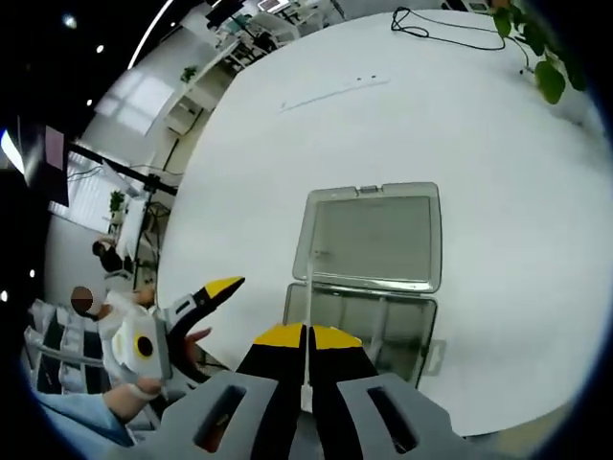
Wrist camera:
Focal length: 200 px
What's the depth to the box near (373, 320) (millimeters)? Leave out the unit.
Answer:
209
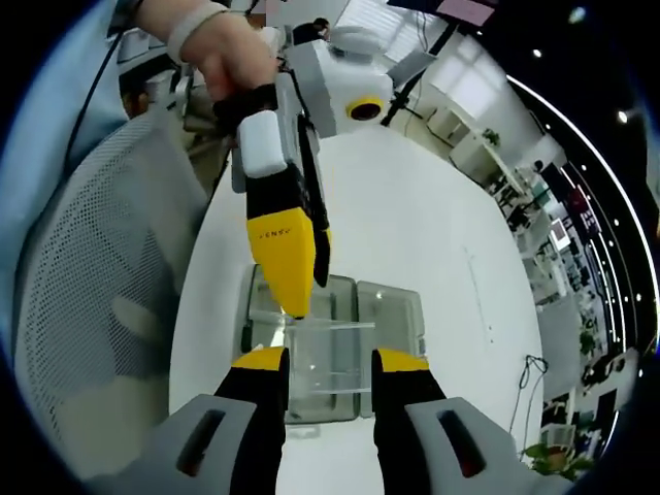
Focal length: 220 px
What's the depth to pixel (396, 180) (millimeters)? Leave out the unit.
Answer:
496
